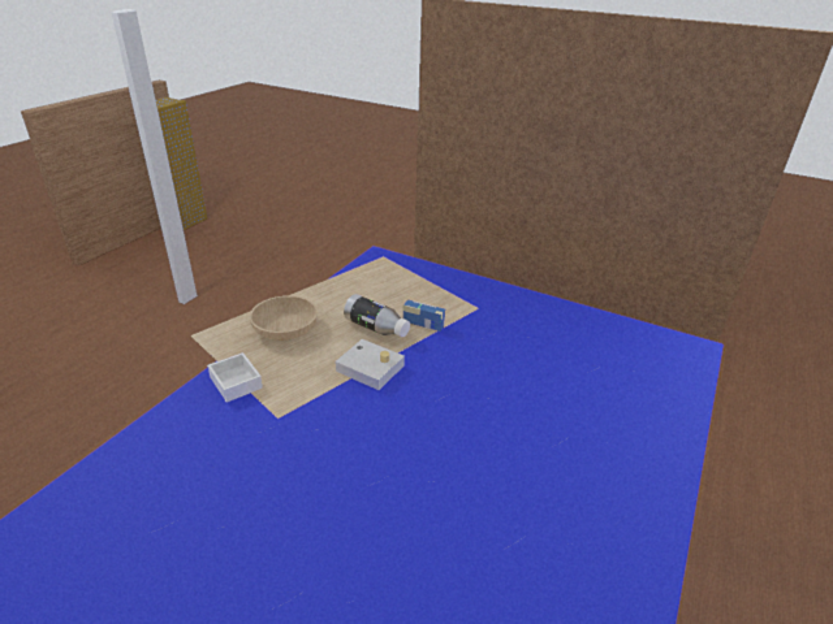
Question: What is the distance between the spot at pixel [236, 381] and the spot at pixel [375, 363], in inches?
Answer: 8.9

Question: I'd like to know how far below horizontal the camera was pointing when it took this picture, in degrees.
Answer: 33

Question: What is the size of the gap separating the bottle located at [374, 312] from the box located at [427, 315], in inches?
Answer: 0.8

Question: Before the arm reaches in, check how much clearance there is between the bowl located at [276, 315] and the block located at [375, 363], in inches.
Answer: 3.7

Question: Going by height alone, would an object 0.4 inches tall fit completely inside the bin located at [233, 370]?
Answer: Yes.

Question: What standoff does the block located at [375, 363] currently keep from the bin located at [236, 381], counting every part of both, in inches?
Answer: 4.8

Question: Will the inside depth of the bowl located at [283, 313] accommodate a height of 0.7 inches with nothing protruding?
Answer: Yes.

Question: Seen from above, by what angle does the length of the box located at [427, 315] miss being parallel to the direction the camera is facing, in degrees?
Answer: 68

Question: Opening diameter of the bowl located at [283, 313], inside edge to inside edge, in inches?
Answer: 4.5

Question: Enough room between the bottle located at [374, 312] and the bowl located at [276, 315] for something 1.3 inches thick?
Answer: Yes.

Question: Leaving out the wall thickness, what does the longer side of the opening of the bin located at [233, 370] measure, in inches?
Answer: 2.6

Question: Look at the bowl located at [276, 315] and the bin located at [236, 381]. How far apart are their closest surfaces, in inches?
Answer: 2.3

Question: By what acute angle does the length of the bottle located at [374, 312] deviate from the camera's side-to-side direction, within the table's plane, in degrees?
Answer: 34

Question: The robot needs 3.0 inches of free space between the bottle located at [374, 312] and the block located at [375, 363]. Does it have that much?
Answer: No.

